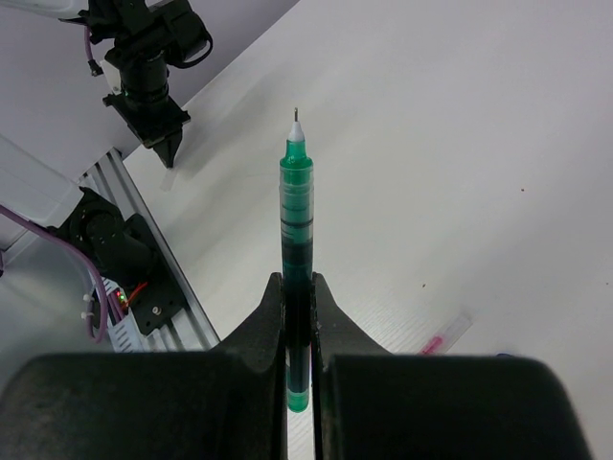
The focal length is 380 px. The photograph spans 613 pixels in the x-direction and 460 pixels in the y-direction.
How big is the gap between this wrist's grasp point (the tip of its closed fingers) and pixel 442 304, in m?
0.246

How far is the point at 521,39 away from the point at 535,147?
16.3cm

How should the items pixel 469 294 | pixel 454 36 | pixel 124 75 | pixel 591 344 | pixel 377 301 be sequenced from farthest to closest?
1. pixel 454 36
2. pixel 124 75
3. pixel 377 301
4. pixel 469 294
5. pixel 591 344

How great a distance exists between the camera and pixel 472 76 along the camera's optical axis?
45.6 centimetres

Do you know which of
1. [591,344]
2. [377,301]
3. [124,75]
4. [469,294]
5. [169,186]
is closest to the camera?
[591,344]

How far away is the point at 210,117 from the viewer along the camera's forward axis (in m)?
0.632

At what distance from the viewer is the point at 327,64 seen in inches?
22.61

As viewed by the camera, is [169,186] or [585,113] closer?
[585,113]

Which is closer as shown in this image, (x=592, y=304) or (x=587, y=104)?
(x=592, y=304)

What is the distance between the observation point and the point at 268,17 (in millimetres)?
729

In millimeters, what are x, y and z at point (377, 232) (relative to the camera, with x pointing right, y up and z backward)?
(80, -1, -412)

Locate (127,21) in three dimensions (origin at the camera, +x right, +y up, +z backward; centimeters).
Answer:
(-19.6, 23.1, -40.9)

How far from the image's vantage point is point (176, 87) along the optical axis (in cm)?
71.3

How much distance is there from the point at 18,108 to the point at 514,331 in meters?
0.753

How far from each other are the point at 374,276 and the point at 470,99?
0.245m

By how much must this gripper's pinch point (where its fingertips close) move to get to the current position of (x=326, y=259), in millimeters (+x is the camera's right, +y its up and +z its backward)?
(26, -11, -273)

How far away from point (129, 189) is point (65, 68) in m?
0.215

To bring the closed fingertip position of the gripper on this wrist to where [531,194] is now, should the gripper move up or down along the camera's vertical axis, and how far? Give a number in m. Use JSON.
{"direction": "up", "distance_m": 0.057}

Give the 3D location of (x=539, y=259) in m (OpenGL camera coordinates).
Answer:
(0.212, -0.025, -0.336)

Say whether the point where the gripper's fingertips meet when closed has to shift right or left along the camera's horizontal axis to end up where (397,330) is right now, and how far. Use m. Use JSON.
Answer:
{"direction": "right", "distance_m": 0.091}

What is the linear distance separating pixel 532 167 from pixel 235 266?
0.348 meters

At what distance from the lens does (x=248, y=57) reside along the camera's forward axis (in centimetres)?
66.9

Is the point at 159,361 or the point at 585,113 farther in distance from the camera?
the point at 585,113

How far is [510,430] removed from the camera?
0.031 metres

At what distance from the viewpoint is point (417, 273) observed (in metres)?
0.374

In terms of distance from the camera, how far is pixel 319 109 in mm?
536

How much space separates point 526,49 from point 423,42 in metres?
0.131
